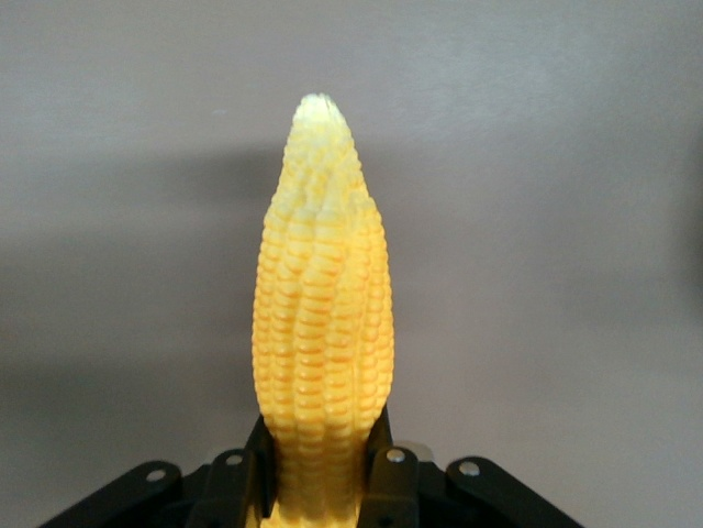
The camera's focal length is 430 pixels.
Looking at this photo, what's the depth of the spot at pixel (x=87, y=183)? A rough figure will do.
About 26cm from the camera.

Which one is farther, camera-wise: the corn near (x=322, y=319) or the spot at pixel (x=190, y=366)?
The spot at pixel (x=190, y=366), it's more distant.

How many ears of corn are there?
There is one ear of corn.

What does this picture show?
A yellow ear of corn stands upright between the black fingers of a gripper, in front of a plain grey surface.

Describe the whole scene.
An ear of corn with a pale tip points upward in the middle of the view, with black gripper fingers on either side of its lower part. Behind it is a smooth grey surface with soft, blurry darker patches. Nothing else stands out in the scene.

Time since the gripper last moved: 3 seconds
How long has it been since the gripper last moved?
It has been 3 seconds.

